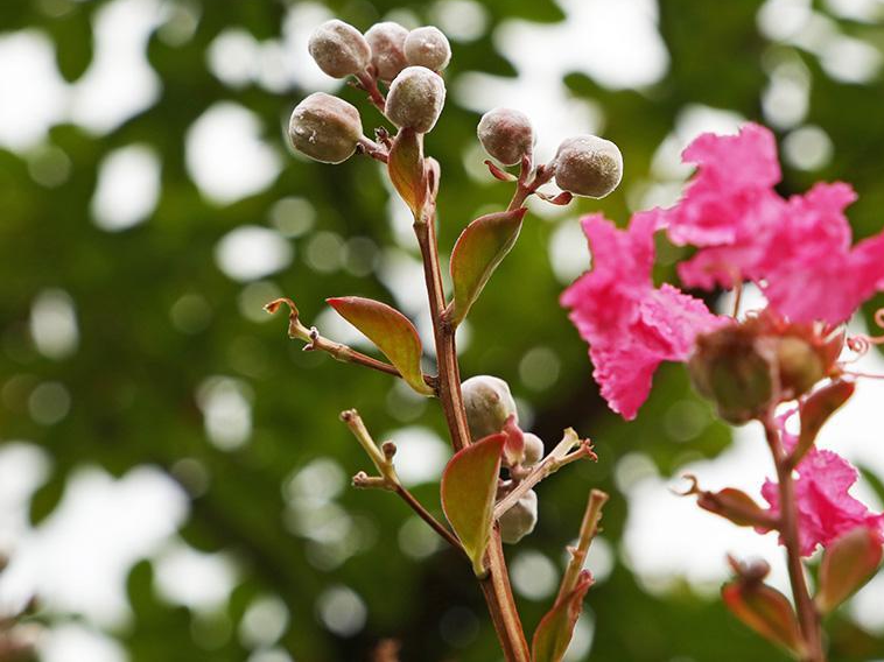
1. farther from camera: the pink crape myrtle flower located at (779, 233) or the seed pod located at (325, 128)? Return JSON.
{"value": "seed pod"}
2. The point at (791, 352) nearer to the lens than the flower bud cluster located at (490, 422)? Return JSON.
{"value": true}
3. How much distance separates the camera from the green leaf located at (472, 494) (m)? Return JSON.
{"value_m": 0.219}
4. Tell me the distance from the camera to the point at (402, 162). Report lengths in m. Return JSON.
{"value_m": 0.239}
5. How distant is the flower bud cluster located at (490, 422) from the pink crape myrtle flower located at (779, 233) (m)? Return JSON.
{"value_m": 0.059}
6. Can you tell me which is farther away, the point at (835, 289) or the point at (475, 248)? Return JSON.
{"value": "point at (475, 248)"}
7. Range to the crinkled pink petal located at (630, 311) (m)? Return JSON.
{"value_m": 0.210}
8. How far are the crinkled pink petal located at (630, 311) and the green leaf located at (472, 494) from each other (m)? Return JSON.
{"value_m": 0.030}
